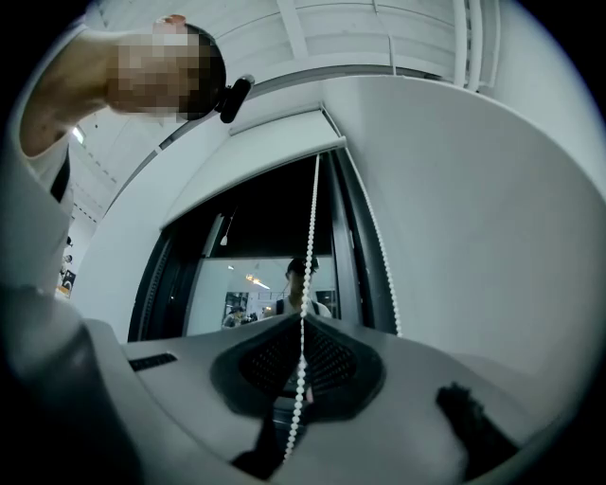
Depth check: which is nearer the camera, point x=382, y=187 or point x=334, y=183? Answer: point x=382, y=187
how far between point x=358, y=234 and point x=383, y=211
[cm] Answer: 6.6 cm
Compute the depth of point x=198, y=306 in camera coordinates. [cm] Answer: 54.4 cm
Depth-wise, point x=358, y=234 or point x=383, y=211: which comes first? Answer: point x=383, y=211
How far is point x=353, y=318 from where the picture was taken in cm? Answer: 22.0 cm
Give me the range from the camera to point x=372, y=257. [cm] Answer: 23.1 cm
